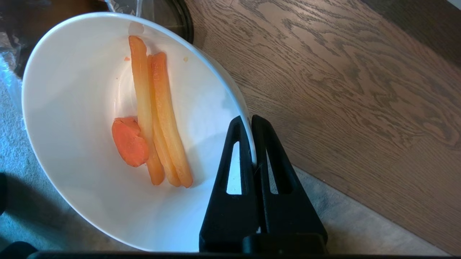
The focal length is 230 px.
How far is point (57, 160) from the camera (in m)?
0.126
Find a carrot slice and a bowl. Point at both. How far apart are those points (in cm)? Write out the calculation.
Carrot slice: pixel (165, 112), depth: about 13.2 cm
Bowl: pixel (79, 87), depth: about 12.7 cm
Offset across the image: about 4.9 cm
Depth offset = 13.2 - 12.7 = 0.5 cm
Total distance = sqrt(offset across the image^2 + depth offset^2) = sqrt(4.9^2 + 0.5^2) = 4.9 cm
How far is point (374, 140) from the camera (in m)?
0.640
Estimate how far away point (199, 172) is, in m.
0.150
